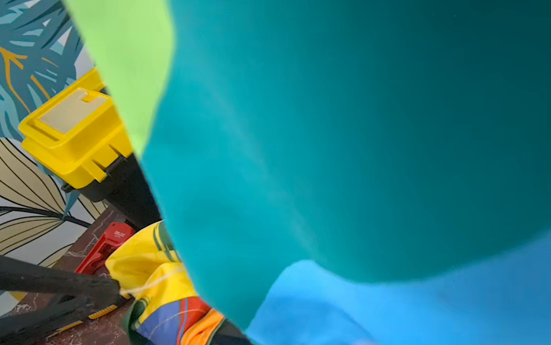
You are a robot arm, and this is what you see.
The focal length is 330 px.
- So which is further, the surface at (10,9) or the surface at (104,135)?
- The surface at (10,9).
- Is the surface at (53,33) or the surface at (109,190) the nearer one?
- The surface at (109,190).
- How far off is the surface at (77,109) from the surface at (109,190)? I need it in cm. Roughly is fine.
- 12 cm.
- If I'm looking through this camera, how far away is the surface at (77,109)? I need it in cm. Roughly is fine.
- 53 cm.
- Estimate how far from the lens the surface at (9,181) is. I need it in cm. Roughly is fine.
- 62 cm.
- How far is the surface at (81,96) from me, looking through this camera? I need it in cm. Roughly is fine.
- 56 cm.
